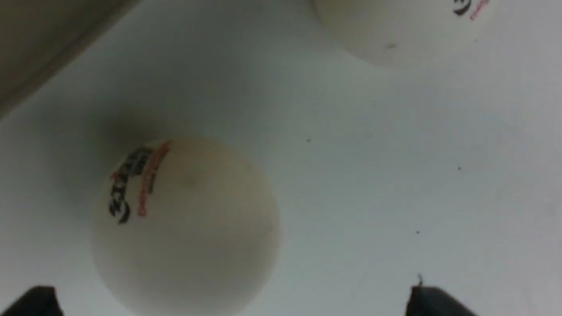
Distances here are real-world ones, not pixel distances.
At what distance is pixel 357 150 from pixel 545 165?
5.0 centimetres

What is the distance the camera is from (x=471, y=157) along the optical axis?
0.186m

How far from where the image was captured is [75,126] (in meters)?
0.165

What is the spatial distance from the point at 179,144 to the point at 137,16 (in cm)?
4.4

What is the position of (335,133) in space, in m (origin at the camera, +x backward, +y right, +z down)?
(-0.178, 0.013, -0.006)

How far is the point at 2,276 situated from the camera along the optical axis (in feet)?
0.526

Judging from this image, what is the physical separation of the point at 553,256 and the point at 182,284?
0.104 meters

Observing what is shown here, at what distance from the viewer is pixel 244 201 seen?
0.456 feet

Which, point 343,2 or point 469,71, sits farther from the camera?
point 469,71

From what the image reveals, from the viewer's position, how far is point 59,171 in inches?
6.44

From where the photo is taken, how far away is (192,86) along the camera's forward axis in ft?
0.560

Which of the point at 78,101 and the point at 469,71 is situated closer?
the point at 78,101

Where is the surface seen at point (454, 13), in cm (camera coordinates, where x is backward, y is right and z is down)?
(-14.5, 3.4, -2.9)

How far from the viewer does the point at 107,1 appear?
0.082 meters

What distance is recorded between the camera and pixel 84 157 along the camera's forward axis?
0.541 ft

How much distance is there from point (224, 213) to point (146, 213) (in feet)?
0.048

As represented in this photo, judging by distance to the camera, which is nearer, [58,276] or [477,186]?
[58,276]

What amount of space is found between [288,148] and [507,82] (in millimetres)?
59

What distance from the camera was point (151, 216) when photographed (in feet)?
0.430

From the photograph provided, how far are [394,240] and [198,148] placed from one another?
0.064 m

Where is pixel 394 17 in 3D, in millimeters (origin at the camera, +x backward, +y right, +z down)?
(-146, 23, -28)
